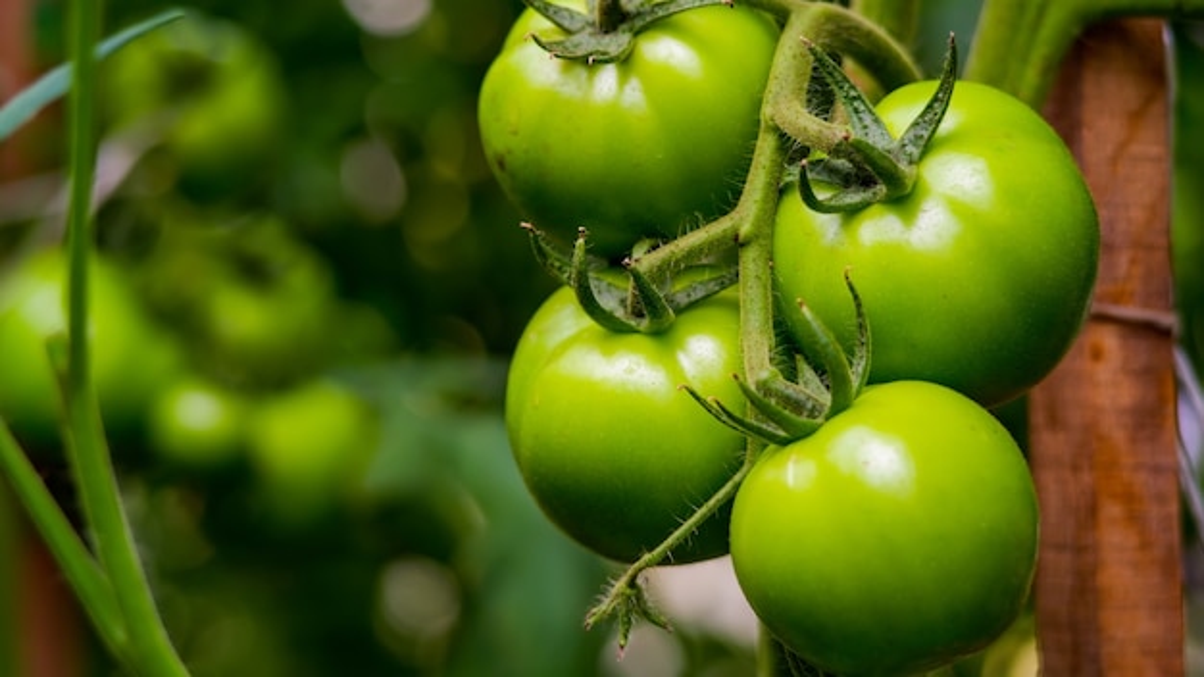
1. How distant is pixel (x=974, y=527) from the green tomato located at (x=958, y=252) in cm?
5.7cm
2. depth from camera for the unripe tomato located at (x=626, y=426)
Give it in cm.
49.4cm
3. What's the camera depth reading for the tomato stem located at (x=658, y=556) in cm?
46.9cm
